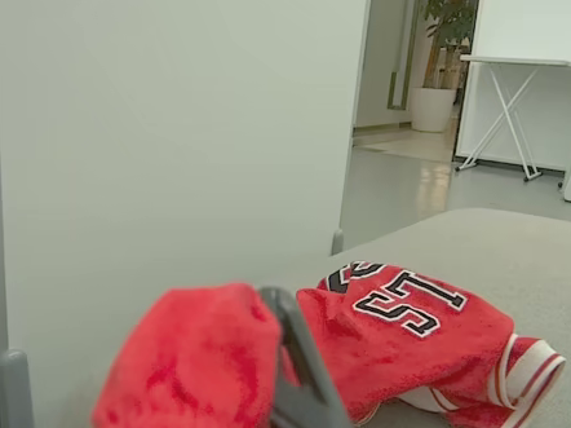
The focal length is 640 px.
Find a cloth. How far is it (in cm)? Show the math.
Pixel: (420, 343)
Opposite edges: (423, 408), (435, 280)
Apparent size = sqrt((435 - 423)^2 + (408 - 280)^2) = 129 px
Physical size: about 9.9 cm
Distance = focal length * physical size / apparent size = 640 * 9.9 / 129 = 49.1 cm
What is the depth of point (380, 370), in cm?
45.7
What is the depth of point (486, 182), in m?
3.302
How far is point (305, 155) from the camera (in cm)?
128.3
